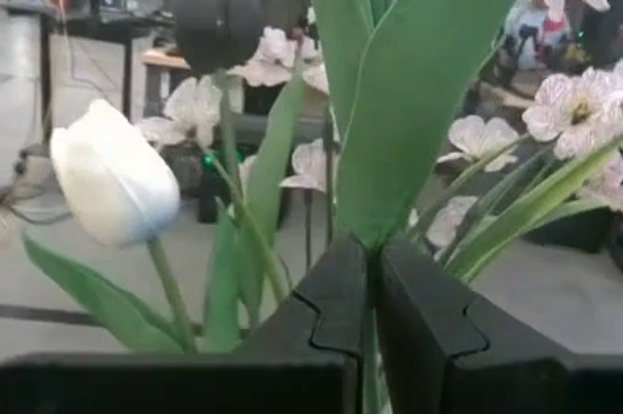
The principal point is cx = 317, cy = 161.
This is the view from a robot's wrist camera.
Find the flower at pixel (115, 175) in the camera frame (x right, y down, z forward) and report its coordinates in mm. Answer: (-62, 4, 157)
